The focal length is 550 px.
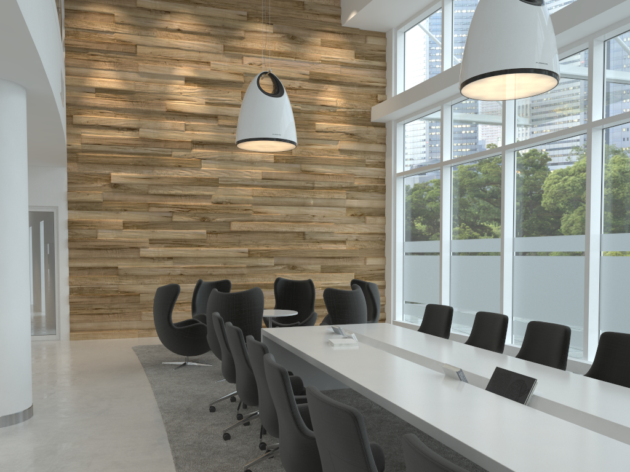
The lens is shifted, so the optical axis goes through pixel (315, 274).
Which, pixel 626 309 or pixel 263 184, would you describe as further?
pixel 263 184

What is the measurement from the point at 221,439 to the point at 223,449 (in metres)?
0.25

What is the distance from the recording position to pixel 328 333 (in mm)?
5567

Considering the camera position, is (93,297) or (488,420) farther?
(93,297)

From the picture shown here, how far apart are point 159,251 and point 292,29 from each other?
5081mm

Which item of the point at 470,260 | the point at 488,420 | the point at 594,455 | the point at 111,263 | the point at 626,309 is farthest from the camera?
the point at 111,263

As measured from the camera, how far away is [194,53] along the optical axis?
33.6 feet

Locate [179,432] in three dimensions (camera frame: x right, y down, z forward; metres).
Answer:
(-1.17, 1.37, 4.69)

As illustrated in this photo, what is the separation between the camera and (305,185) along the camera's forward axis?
35.9 ft

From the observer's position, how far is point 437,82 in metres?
9.24

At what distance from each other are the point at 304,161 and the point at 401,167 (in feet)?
6.57

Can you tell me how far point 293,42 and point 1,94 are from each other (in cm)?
708

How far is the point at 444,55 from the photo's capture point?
9.69 m

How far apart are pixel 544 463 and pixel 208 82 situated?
32.0 ft

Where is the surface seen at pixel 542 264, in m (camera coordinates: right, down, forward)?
(3.27, -0.13, 7.83)

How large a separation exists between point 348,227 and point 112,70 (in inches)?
209

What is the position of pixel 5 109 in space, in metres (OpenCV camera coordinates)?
(-2.75, -1.46, 4.85)

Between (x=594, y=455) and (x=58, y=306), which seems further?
(x=58, y=306)

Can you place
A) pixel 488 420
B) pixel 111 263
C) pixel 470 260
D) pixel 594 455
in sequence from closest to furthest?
pixel 594 455 → pixel 488 420 → pixel 470 260 → pixel 111 263

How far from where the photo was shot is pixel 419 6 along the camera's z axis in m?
10.1

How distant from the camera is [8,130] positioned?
4875 millimetres

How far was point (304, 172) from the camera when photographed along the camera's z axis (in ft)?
35.9

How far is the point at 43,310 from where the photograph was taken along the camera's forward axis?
385 inches
